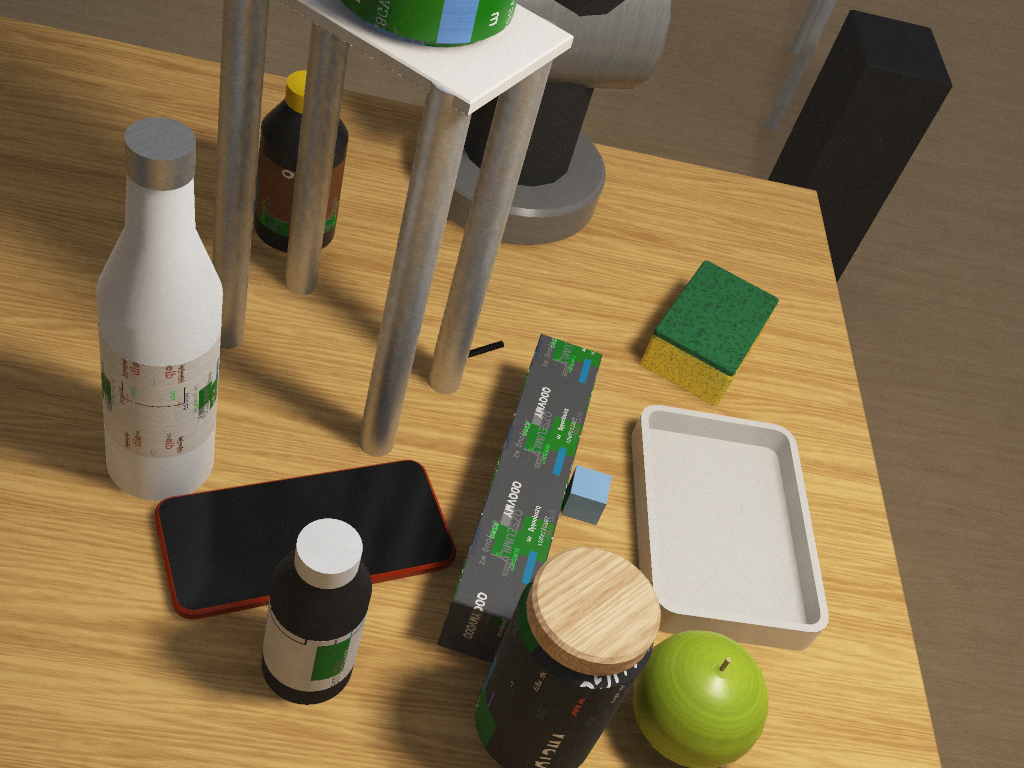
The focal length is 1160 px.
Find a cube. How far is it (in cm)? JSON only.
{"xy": [586, 495], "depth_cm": 69.8}
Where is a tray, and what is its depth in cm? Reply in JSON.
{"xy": [726, 528], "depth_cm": 73.0}
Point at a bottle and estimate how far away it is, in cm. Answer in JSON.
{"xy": [316, 614], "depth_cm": 53.6}
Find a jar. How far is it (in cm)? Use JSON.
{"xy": [567, 659], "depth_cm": 50.9}
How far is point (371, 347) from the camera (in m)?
0.769
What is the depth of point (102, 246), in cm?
77.6
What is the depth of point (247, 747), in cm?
57.4
